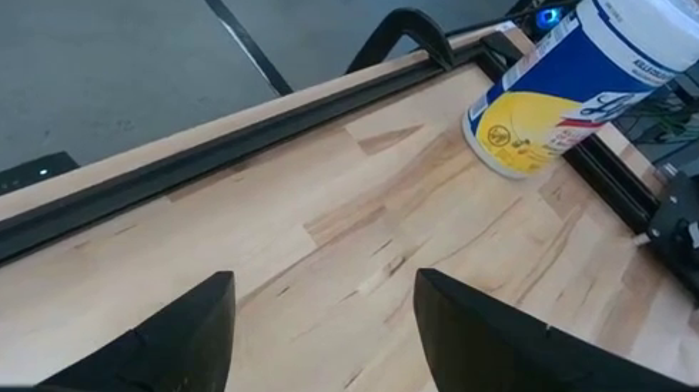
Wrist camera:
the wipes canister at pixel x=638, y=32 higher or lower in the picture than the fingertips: higher
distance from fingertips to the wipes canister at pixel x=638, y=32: 0.425 metres
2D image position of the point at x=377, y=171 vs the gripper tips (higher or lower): higher
